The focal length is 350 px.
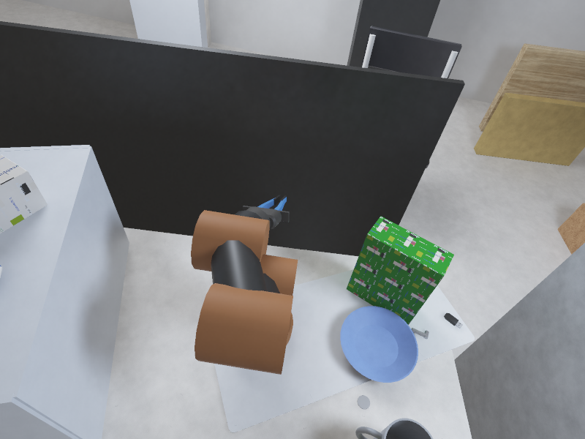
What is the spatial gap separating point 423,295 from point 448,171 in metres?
1.883

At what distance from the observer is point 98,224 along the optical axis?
679mm

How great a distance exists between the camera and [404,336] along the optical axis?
770mm

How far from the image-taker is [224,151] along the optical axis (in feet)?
3.666

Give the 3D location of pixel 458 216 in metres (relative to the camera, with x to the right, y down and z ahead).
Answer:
(0.972, -0.015, 2.074)

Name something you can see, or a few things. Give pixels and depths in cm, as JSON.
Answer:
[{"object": "plate", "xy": [379, 344], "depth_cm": 76.3}, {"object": "plug", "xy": [453, 320], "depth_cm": 81.5}, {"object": "box", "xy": [398, 269], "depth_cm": 70.9}, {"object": "coin", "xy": [363, 402], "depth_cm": 68.6}]

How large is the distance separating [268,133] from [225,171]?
0.217 m

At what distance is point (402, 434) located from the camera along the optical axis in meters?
0.634

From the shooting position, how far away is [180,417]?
642 millimetres

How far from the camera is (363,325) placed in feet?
2.587

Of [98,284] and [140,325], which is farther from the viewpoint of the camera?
[140,325]

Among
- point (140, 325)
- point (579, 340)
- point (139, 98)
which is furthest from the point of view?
point (139, 98)

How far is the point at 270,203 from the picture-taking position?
0.854 meters

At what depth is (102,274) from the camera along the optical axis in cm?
68.1

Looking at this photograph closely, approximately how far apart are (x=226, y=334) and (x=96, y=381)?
0.317 meters

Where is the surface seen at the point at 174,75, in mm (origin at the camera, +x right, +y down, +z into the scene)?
(-315, -383, 946)

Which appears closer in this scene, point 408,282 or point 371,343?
point 408,282

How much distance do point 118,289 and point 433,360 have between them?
0.695m
